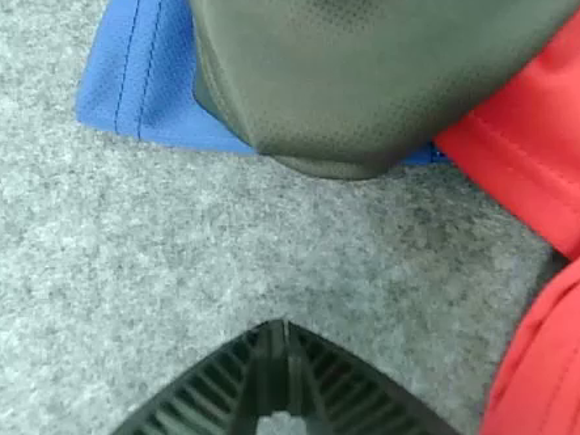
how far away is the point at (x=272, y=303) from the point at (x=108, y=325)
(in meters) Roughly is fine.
0.04 m
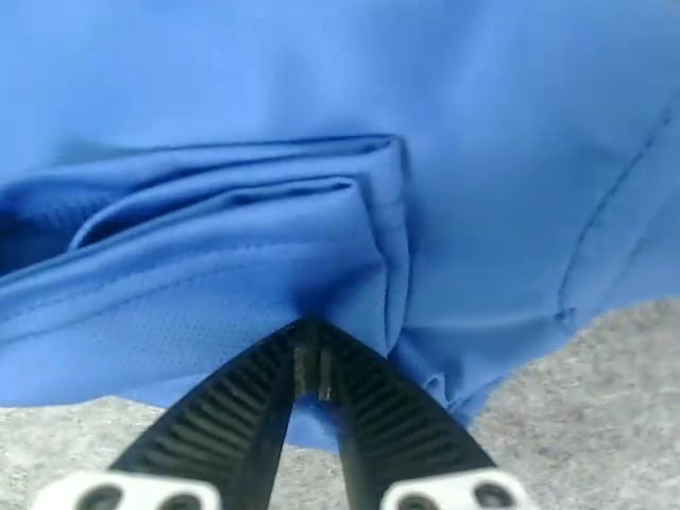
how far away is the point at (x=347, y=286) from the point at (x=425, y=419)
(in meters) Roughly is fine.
0.04 m
